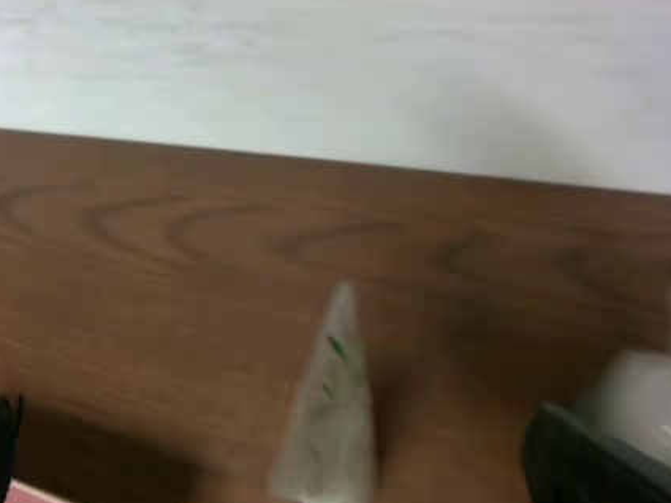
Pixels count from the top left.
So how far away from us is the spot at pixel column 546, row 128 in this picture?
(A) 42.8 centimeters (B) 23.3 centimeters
A
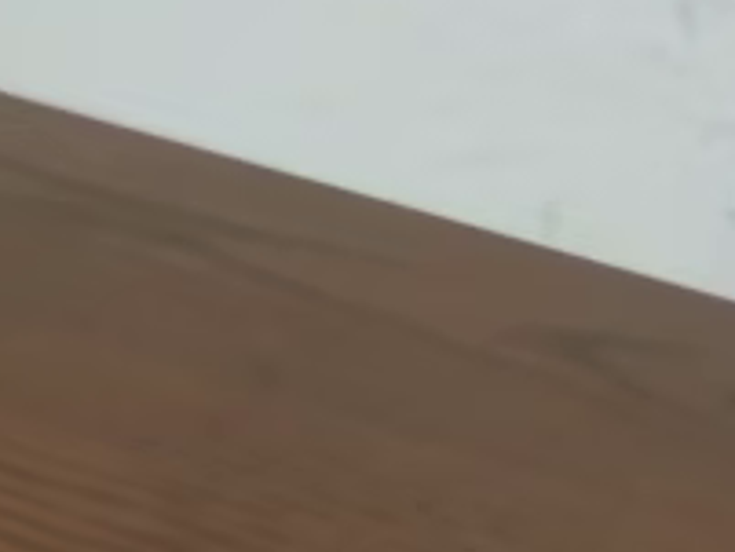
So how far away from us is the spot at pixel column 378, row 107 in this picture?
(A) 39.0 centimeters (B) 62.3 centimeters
B
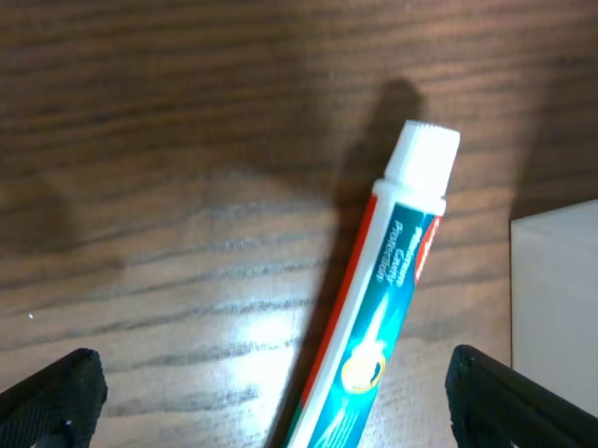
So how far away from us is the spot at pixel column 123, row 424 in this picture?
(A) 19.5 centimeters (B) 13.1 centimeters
B
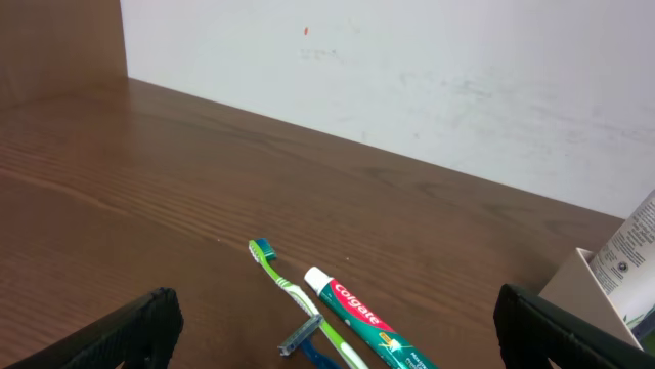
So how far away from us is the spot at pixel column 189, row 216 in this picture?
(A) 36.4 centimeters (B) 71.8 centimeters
A
